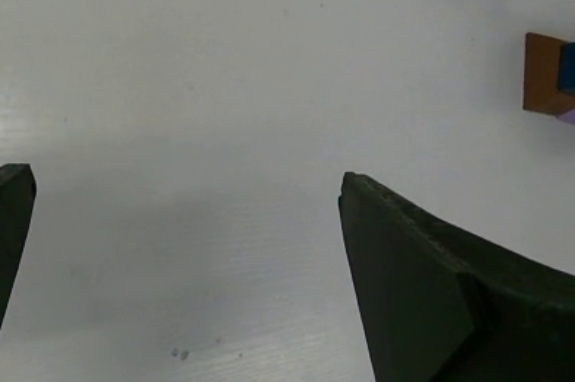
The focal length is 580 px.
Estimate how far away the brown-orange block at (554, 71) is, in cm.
37.4
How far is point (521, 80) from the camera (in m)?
0.37
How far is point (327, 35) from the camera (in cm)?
32.3
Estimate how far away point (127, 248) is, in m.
0.27
